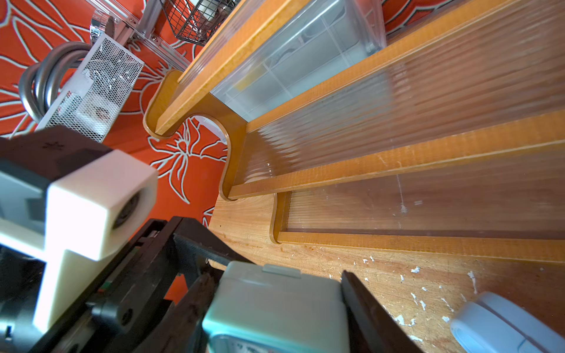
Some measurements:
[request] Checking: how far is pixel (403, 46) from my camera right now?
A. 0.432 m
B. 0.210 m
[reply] B
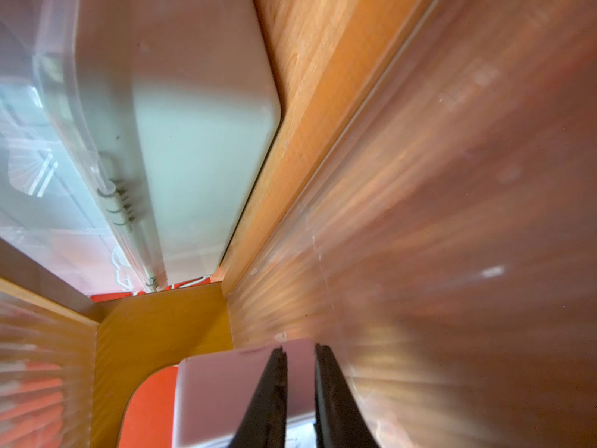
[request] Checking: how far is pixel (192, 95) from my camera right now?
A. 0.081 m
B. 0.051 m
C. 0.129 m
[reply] C
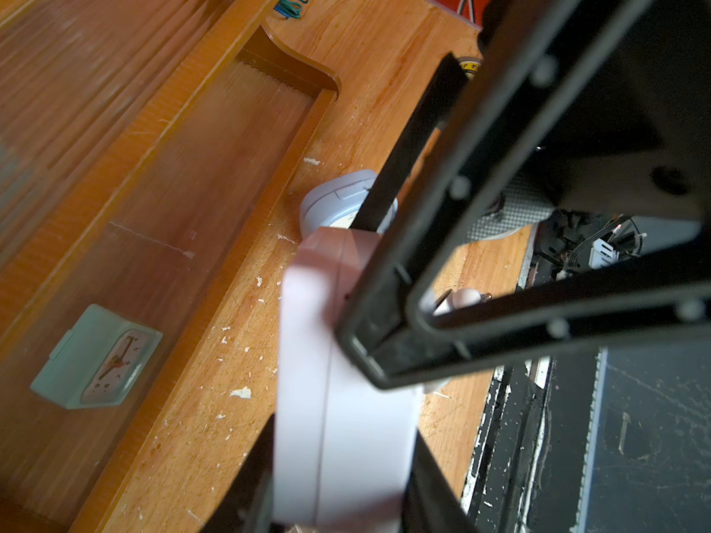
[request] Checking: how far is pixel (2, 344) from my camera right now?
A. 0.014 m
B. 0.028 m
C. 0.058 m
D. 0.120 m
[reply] D
